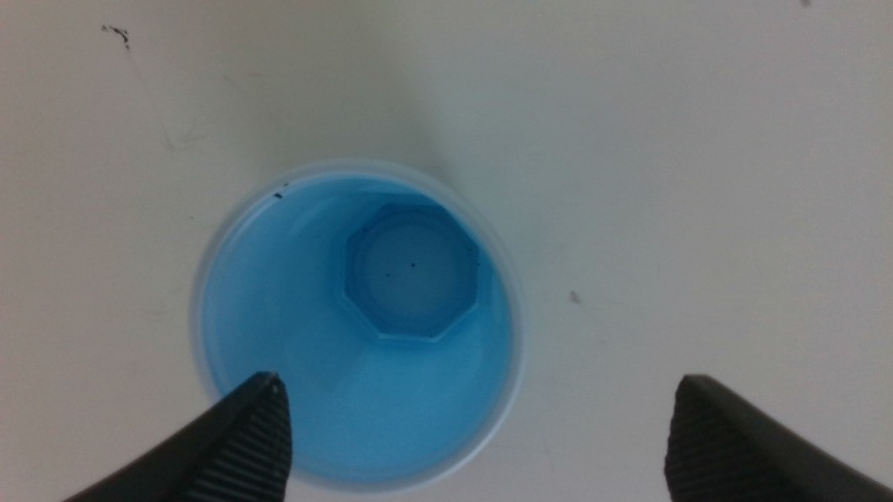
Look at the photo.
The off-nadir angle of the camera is 7 degrees.
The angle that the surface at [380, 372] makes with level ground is 78 degrees.
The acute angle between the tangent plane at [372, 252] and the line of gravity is 85 degrees.
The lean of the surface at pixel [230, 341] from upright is 12 degrees.
